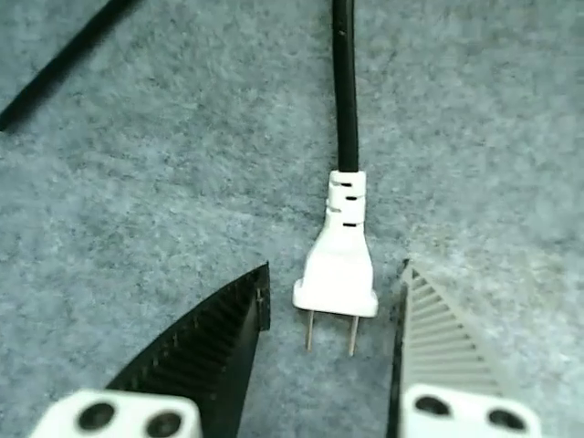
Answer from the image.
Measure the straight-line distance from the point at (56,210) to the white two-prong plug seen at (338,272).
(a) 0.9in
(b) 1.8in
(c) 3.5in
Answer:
(c) 3.5in
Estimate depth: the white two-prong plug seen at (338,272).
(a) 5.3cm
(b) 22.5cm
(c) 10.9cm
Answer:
(c) 10.9cm
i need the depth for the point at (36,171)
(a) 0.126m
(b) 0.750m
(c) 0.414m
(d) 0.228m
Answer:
(a) 0.126m
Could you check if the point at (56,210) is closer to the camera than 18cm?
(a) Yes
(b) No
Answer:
(a) Yes
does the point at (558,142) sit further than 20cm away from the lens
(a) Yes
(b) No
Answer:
(b) No
